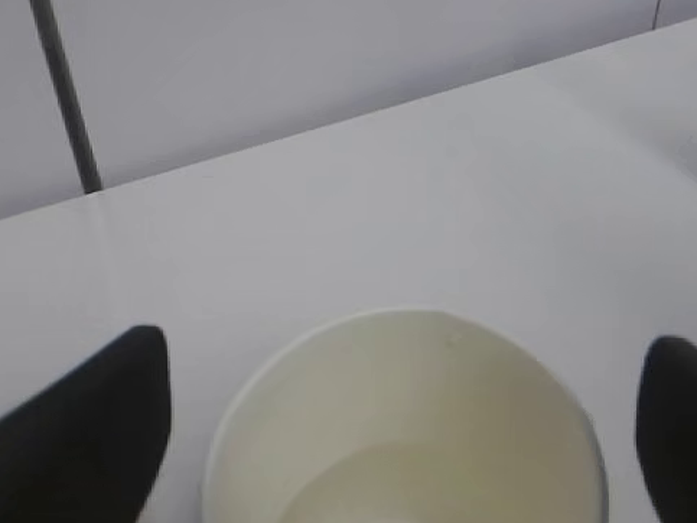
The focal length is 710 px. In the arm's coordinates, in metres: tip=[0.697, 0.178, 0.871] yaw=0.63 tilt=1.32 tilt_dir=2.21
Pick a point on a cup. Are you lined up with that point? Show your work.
Cup: pixel (407, 431)
Where the gripper would land if lowered vertically: below the image
Offset right in the image ≈ -0.002 m
Offset up in the image ≈ 0.023 m
Image right, in the arm's axes = (cos(yaw), sin(yaw)) = (cos(0.63), sin(0.63)) = (0.808, 0.589)
Image up, in the arm's axes = (-sin(yaw), cos(yaw)) = (-0.589, 0.808)
Move = offset right × image right + offset up × image up = -0.002 × (0.808, 0.589) + 0.023 × (-0.589, 0.808) = (-0.015, 0.017) m
Goal = tip + move = (0.697, 0.178) + (-0.015, 0.017) = (0.682, 0.195) m
Distance to move = √((-0.015)² + 0.017²) = 0.023 m
Lined up (within 0.02 m)? 0.023 ≥ 0.02, so no
